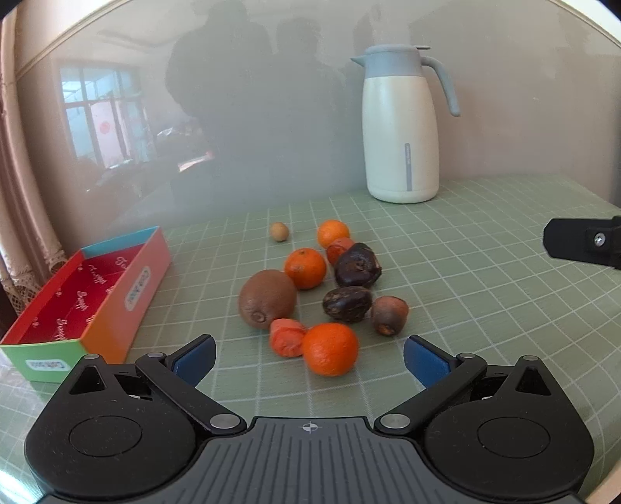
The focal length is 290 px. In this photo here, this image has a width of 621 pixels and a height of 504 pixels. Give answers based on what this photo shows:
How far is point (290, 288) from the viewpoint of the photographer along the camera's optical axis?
0.249m

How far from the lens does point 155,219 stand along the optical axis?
555 mm

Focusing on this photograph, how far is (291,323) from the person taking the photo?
21.4cm

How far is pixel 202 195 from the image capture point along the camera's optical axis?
21.34 inches

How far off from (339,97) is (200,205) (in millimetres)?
345

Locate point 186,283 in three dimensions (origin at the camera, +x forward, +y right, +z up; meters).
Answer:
(0.341, -0.155, -0.019)

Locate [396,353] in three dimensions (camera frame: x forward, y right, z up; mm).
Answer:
(207, 65, -65)

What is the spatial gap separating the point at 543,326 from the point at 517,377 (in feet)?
0.603

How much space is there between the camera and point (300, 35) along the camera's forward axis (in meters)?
0.398

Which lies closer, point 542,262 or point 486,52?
point 542,262

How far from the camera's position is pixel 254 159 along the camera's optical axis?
0.516 meters

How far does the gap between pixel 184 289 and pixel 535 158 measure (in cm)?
80.1

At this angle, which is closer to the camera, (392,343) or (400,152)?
(392,343)

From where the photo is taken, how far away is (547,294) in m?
0.218

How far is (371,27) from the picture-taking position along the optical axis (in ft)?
1.286

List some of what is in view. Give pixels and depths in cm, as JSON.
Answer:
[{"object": "fruits", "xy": [306, 269], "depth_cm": 27.8}, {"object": "empty colourful box", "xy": [96, 287], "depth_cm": 36.1}, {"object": "table", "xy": [466, 309], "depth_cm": 23.0}]

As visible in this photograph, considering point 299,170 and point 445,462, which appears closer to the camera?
point 445,462

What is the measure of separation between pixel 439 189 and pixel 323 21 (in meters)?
0.386
